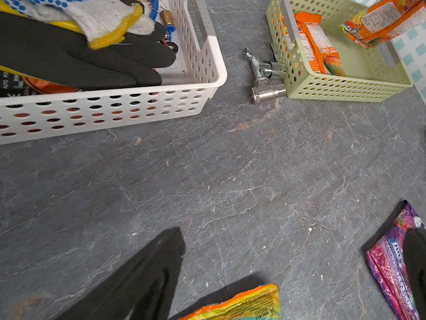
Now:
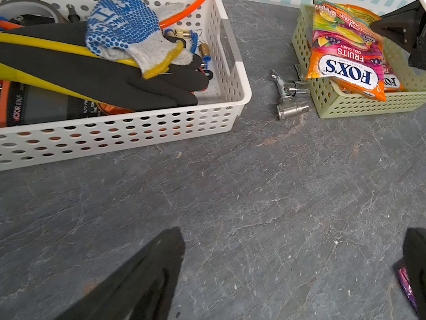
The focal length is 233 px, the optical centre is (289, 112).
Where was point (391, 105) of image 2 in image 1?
[364, 94]
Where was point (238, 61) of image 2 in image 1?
[211, 36]
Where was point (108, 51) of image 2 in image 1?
[37, 9]
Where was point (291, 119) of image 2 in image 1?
[265, 103]
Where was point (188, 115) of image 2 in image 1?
[151, 97]
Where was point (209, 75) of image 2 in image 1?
[174, 48]
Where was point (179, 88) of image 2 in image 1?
[138, 63]
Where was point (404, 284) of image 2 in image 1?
[371, 264]
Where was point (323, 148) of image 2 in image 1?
[298, 134]
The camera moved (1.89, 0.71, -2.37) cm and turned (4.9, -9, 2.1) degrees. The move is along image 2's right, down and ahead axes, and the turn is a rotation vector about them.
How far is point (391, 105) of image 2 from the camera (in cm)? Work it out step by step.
Match in image 1: (364, 94)
Lens distortion: small
Without the rotation = (364, 94) rotated by (-4.9, 9, -2.1) degrees = (406, 110)
Disparity in x = 406 - 391 = 15 px
Pixels from centre = 406 - 289 = 117 px
Depth = (focal length × move right - pixels from centre × move ahead) / disparity = (233 × 1.89 - 117 × (-2.37)) / 15 = (440.37 - (-277.29)) / 15 = 717.66 / 15 = 47.8 cm
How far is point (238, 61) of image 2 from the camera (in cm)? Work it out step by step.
Match in image 1: (211, 36)
Lens distortion: small, but non-square pixels can throw off triangulation
Estimated depth ≈ 31.6 cm
